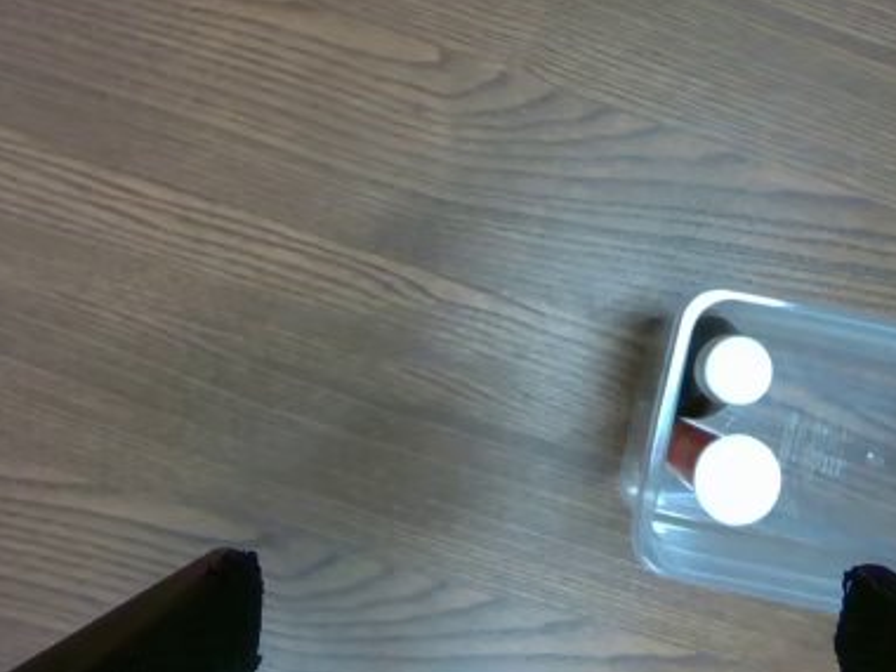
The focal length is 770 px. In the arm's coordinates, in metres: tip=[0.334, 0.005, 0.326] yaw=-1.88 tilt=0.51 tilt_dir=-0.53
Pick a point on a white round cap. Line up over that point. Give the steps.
White round cap: pixel (736, 475)
Where the gripper would land: (471, 407)
Offset right in the picture ≈ 0.099 m
Offset up in the picture ≈ -0.015 m
Picture right, in the arm's axes = (cos(yaw), sin(yaw)) = (cos(-1.88), sin(-1.88)) = (-0.304, -0.953)
Picture up, in the arm's axes = (-sin(yaw), cos(yaw)) = (0.953, -0.304)
Move = offset right × picture right + offset up × picture up = 0.099 × (-0.304, -0.953) + (-0.015) × (0.953, -0.304) = (-0.044, -0.090) m
Target = tip + move = (0.334, 0.005) + (-0.044, -0.090) = (0.290, -0.085) m
Length of the move = √((-0.044)² + (-0.090)²) = 0.100 m
Already lined up (within 0.02 m)? 0.100 ≥ 0.02, so no
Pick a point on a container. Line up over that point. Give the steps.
Container: pixel (892, 411)
Where the gripper would land: (471, 407)
Offset right in the picture ≈ 0.248 m
Offset up in the picture ≈ -0.002 m
Picture right, in the arm's axes = (cos(yaw), sin(yaw)) = (cos(-1.88), sin(-1.88)) = (-0.304, -0.953)
Picture up, in the arm's axes = (-sin(yaw), cos(yaw)) = (0.953, -0.304)
Move = offset right × picture right + offset up × picture up = 0.248 × (-0.304, -0.953) + (-0.002) × (0.953, -0.304) = (-0.077, -0.236) m
Target = tip + move = (0.334, 0.005) + (-0.077, -0.236) = (0.257, -0.231) m
Length of the move = √((-0.077)² + (-0.236)²) = 0.248 m
Already lined up (within 0.02 m)? 0.248 ≥ 0.02, so no
